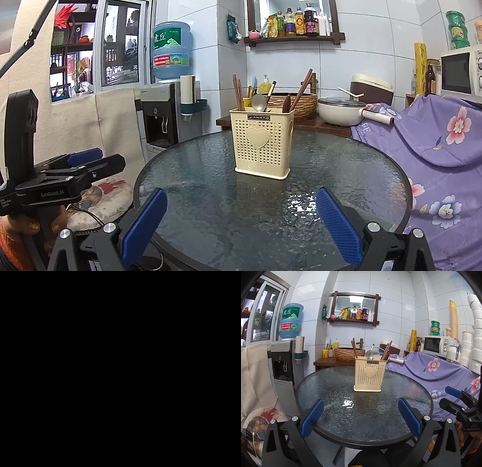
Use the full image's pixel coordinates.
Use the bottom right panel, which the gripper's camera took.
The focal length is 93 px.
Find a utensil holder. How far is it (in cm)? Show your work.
Position in the image: (369, 373)
Edge pixels: (354, 373), (384, 375)
Apparent size = √((384 - 354)² + (375 - 373)²) = 30 px
Actual size ≈ 13.3 cm
Distance = focal length × actual size / apparent size = 93 × 13.3 / 30 = 41.2 cm
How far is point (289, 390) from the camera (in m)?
0.760
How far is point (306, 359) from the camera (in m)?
0.970
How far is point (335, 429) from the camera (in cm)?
21.3
